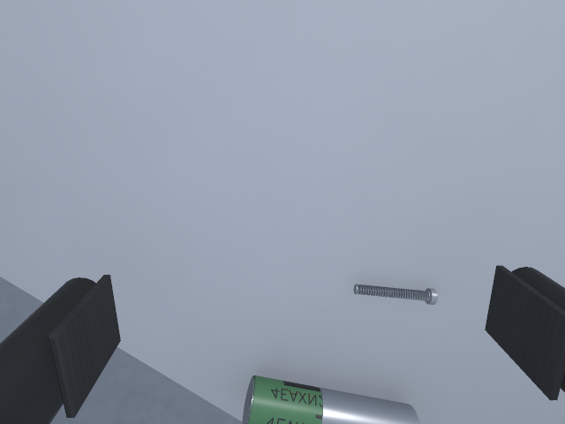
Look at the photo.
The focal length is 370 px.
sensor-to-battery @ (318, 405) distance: 14.7 centimetres
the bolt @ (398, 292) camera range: 14.4 centimetres
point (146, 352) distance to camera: 15.3 centimetres
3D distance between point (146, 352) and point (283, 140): 10.2 centimetres
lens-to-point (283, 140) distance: 12.7 centimetres
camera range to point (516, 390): 16.9 centimetres
